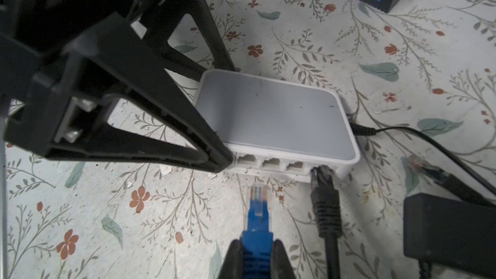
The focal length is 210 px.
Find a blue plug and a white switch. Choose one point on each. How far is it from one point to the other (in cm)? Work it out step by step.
Blue plug: pixel (258, 205), depth ≈ 9.7 cm
White switch: pixel (274, 116), depth ≈ 13.5 cm
Offset in the image plane ≈ 4.1 cm
Depth offset = 13.5 − 9.7 = 3.8 cm
Distance = √(offset in the image plane² + depth offset²) = √(4.1² + 3.8²) = 5.6 cm
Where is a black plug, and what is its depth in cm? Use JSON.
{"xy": [323, 178], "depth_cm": 12.0}
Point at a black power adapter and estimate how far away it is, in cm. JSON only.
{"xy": [465, 241], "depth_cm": 11.6}
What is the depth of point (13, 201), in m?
0.20
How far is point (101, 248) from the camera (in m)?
0.17
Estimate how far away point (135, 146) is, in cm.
10.2
